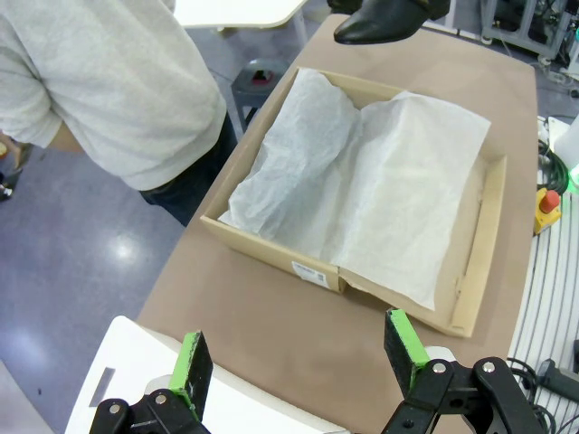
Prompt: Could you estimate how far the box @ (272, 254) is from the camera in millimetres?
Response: 460 mm

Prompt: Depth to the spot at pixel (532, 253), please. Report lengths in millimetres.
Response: 568 mm

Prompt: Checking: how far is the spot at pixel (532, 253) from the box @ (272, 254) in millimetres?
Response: 555 mm

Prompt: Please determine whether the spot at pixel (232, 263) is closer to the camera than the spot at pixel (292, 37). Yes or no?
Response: yes

